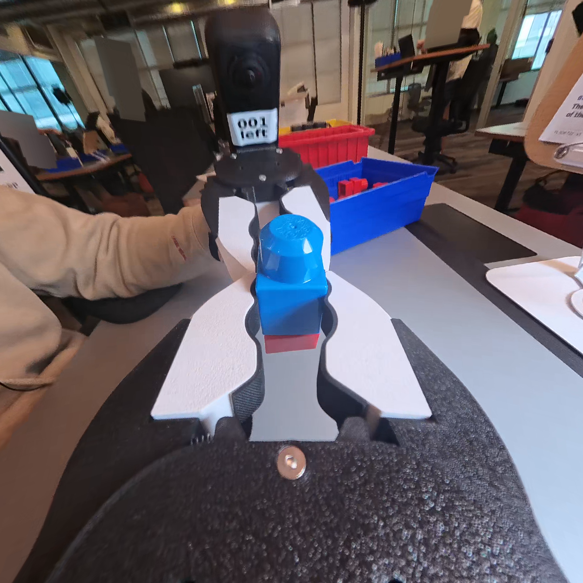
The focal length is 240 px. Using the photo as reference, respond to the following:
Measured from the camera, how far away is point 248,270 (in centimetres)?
15.0

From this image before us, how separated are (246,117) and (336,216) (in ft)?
0.756

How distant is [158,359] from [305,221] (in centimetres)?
7.3

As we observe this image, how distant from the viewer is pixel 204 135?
137.4 cm

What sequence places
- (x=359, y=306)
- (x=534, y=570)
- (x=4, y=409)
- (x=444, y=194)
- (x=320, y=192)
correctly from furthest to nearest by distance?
(x=444, y=194), (x=4, y=409), (x=320, y=192), (x=359, y=306), (x=534, y=570)

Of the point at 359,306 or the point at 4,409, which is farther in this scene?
the point at 4,409

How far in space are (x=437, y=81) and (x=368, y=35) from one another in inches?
138.50

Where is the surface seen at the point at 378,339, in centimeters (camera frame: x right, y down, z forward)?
(3.0, 1.7, 8.4)

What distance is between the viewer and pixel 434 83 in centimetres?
266.9

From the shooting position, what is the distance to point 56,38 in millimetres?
4860

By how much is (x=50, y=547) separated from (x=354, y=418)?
6.1 cm

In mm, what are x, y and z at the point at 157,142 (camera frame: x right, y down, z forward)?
(-628, -698, 1149)

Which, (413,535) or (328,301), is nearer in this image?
(413,535)

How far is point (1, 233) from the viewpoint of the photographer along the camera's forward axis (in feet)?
0.985

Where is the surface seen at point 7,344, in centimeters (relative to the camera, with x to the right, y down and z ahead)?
(-34.1, 6.4, 29.3)

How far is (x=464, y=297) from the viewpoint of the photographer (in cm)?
32.6

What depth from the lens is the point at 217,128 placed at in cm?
243.7

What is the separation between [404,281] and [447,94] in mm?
3676

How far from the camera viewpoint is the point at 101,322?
384 mm

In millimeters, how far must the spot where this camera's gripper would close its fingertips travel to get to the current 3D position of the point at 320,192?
86

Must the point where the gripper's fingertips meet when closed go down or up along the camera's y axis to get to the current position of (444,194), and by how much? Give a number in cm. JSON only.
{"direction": "up", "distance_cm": 23.7}

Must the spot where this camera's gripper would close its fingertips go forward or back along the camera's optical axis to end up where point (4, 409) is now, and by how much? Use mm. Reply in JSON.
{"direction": "forward", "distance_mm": 127}

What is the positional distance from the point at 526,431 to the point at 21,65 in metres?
8.083

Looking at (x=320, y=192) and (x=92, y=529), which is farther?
(x=320, y=192)

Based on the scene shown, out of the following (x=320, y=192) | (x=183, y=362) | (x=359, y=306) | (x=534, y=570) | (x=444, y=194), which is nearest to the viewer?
(x=534, y=570)

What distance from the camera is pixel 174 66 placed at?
15.897ft

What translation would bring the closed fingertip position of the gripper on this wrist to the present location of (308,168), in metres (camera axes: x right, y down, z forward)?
(0.014, -0.095, 0.062)
